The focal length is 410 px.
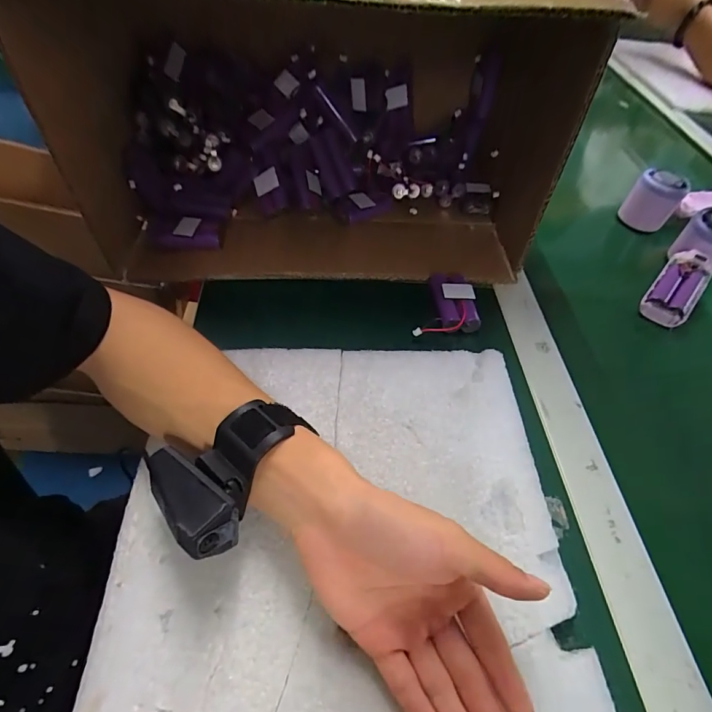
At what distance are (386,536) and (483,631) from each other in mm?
78

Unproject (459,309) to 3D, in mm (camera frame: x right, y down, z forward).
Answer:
(97, -41, 388)

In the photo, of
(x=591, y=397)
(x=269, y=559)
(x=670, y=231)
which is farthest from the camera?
(x=670, y=231)

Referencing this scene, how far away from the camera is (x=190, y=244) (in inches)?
17.01

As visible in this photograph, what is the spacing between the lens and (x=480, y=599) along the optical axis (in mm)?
200

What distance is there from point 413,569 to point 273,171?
0.423 m

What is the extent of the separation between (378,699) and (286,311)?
13.73 inches

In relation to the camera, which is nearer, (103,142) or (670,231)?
(103,142)

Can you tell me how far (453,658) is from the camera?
0.196 m

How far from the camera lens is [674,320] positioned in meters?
0.425

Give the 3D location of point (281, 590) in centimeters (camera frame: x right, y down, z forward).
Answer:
(-4.5, 13.9, 22.8)

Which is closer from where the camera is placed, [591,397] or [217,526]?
[217,526]

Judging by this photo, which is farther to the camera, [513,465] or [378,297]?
[378,297]

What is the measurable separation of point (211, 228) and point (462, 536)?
382 millimetres

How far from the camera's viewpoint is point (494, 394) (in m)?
0.333

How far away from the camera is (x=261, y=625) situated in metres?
0.215

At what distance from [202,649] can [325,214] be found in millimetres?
428

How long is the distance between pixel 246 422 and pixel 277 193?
0.321 meters

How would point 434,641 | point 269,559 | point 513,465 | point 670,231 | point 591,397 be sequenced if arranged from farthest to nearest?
point 670,231, point 591,397, point 513,465, point 269,559, point 434,641

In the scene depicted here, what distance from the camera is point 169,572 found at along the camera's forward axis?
23.1 centimetres

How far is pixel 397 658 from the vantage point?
19.6 cm

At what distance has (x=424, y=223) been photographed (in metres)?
0.496

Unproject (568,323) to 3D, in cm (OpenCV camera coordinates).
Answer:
(24.0, -3.4, 46.8)
